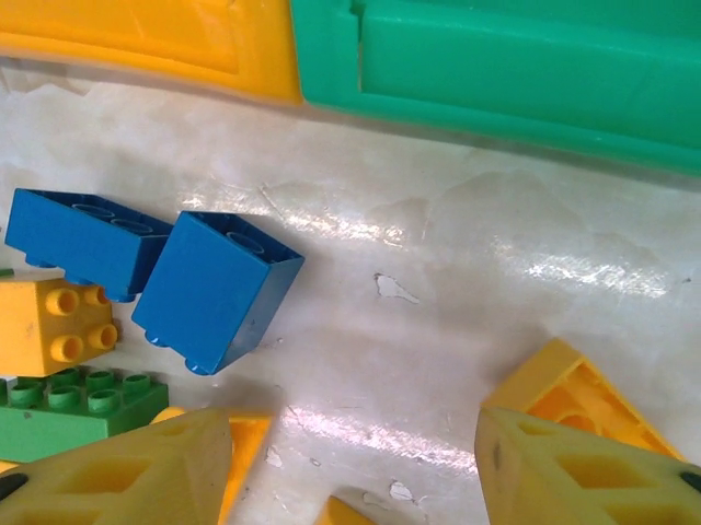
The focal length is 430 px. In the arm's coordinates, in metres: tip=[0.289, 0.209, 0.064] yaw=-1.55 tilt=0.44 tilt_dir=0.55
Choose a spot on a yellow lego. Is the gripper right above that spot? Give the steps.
Yellow lego: at (57, 327)
Where the gripper would land: (389, 359)
Error right in the picture ≈ -0.108 m
Error up in the picture ≈ 0.012 m
Picture right, in the arm's axes = (cos(yaw), sin(yaw)) = (cos(-1.55), sin(-1.55)) = (0.021, -1.000)
Picture up, in the arm's axes = (-sin(yaw), cos(yaw)) = (1.000, 0.021)
Move = error right × picture right + error up × picture up = -0.108 × (0.021, -1.000) + 0.012 × (1.000, 0.021) = (0.010, 0.108) m
New position = tip + move = (0.289, 0.209) + (0.010, 0.108) = (0.299, 0.317) m
Length of the move = √(0.010² + 0.108²) = 0.108 m
Lined up (within 0.02 m)? 0.108 ≥ 0.02, so no
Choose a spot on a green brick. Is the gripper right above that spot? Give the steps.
Green brick: at (71, 409)
Where the gripper would land: (389, 359)
Error right in the picture ≈ -0.102 m
Error up in the picture ≈ -0.015 m
Picture right, in the arm's axes = (cos(yaw), sin(yaw)) = (cos(-1.55), sin(-1.55)) = (0.021, -1.000)
Picture up, in the arm's axes = (-sin(yaw), cos(yaw)) = (1.000, 0.021)
Move = error right × picture right + error up × picture up = -0.102 × (0.021, -1.000) + (-0.015) × (1.000, 0.021) = (-0.017, 0.102) m
New position = tip + move = (0.289, 0.209) + (-0.017, 0.102) = (0.272, 0.311) m
Length of the move = √((-0.017)² + 0.102²) = 0.103 m
Lined up (within 0.02 m)? 0.103 ≥ 0.02, so no
